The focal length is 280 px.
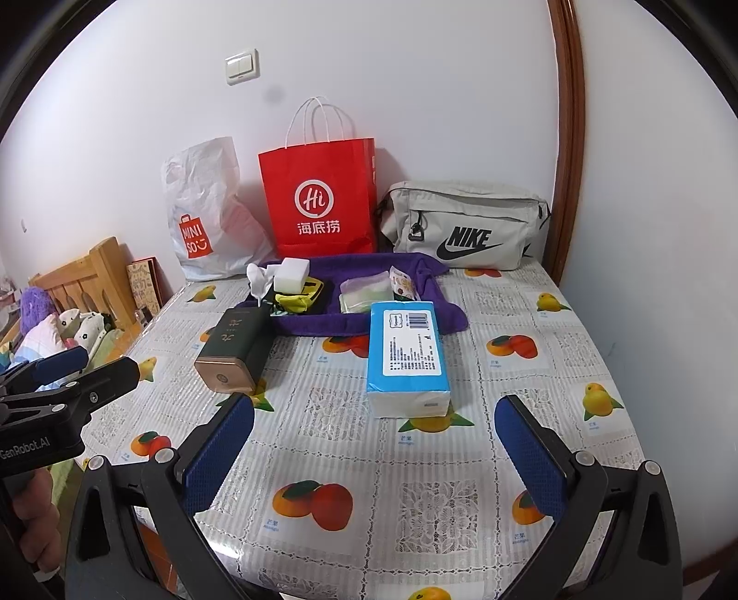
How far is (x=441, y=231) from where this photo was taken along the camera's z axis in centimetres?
55.4

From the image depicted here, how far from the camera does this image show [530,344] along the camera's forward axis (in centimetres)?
39.8

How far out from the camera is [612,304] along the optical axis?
468 mm

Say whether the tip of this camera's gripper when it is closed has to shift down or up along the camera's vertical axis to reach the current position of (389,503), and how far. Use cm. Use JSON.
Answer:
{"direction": "down", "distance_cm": 15.1}

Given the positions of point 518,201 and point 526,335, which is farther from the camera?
point 518,201

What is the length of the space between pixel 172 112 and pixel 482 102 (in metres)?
0.835

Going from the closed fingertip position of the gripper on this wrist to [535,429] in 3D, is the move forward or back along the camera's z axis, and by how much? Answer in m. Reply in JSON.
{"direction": "back", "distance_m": 0.051}

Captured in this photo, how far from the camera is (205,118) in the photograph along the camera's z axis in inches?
20.60

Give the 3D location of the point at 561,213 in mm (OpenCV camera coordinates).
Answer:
(496, -268, 605)

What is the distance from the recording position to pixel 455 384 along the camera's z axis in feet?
1.165

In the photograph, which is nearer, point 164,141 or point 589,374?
point 589,374

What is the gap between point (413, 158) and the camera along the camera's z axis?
600 millimetres

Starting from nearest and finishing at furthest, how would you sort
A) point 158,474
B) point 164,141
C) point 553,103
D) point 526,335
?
point 158,474, point 526,335, point 553,103, point 164,141

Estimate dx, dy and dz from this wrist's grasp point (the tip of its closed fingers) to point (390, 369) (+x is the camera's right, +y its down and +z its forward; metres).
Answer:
(0.016, 0.024, 0.178)

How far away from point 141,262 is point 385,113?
91.9 cm

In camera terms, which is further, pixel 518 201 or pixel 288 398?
pixel 518 201

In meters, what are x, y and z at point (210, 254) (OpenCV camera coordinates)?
(-0.367, -0.132, 0.549)

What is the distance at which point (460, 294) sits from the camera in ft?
1.711

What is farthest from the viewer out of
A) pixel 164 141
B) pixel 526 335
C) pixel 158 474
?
pixel 164 141

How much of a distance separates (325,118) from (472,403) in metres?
0.654

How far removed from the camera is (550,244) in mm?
674

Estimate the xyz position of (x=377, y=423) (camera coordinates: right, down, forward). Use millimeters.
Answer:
(2, 129, 315)

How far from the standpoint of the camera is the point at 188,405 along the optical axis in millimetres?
331

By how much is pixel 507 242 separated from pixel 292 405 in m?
0.517

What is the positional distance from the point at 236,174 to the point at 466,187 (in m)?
0.501

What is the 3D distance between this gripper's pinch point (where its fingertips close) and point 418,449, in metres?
0.197

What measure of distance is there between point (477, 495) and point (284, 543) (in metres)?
0.198
